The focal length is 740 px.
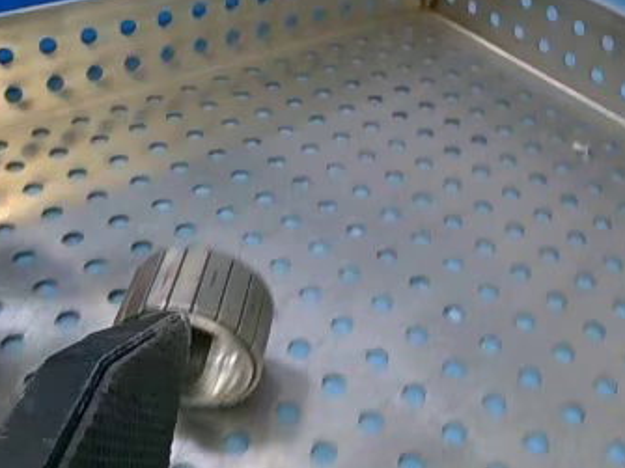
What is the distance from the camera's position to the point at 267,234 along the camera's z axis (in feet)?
0.763

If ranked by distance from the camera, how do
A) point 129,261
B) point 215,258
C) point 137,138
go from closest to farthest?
1. point 215,258
2. point 129,261
3. point 137,138

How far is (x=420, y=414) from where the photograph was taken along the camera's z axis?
181 millimetres

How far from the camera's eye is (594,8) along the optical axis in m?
0.295

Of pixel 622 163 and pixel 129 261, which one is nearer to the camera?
pixel 129 261

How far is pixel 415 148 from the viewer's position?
0.268 meters

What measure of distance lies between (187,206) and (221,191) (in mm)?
13

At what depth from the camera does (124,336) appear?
3.42 inches

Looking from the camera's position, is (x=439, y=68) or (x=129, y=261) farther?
(x=439, y=68)

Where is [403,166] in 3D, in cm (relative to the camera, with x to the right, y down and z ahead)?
(3.3, -2.3, 26.0)

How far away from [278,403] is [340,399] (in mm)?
15

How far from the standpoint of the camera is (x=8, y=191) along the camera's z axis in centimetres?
24.3

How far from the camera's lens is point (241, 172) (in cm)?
25.7

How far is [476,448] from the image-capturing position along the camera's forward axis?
17.4cm

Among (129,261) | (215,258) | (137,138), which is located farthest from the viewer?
(137,138)

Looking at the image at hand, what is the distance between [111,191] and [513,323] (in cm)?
13.5

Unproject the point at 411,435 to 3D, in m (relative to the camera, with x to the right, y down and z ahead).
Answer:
(0.024, 0.049, 0.176)

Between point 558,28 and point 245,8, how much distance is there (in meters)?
0.131

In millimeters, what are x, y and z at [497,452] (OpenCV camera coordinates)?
(45, 53, 173)

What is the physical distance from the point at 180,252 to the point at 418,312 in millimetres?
71

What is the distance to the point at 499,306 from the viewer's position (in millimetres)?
209

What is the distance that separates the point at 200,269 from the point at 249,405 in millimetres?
38

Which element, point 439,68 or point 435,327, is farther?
point 439,68
